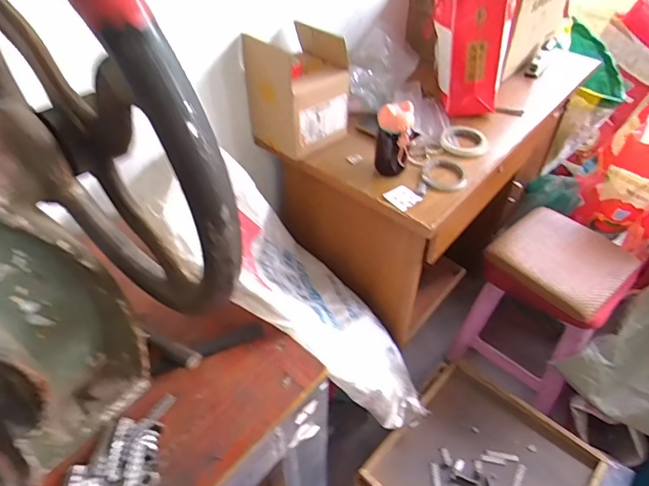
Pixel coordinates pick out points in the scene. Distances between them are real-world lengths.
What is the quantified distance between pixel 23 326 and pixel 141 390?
16.1 cm

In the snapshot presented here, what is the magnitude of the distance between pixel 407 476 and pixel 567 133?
4.031ft

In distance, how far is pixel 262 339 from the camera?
0.638 m

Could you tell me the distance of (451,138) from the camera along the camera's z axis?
38.90 inches

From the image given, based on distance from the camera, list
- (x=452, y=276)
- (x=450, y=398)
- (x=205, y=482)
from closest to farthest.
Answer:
(x=205, y=482) < (x=450, y=398) < (x=452, y=276)

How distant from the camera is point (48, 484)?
511mm

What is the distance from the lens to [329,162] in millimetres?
910

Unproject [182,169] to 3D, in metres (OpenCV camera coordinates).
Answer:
(-0.096, -0.050, 0.305)

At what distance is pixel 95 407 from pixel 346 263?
27.36 inches

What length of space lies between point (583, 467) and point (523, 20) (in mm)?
1104

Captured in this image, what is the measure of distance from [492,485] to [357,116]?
89.5cm

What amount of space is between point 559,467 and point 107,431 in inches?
38.08

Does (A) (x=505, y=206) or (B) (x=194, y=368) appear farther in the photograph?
(A) (x=505, y=206)

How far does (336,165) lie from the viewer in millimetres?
915

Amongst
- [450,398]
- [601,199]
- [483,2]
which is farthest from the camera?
[601,199]

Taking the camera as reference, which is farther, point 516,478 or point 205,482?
point 516,478

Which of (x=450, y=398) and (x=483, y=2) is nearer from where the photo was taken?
(x=483, y=2)

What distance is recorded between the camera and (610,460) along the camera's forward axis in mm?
1016

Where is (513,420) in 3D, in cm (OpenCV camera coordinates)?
(47.1, 44.1, 110.0)

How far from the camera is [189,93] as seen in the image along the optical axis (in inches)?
11.20

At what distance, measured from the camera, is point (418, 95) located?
44.69 inches

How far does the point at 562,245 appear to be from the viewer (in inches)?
44.86

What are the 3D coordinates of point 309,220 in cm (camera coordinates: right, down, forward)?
(-3.7, -5.7, 112.8)
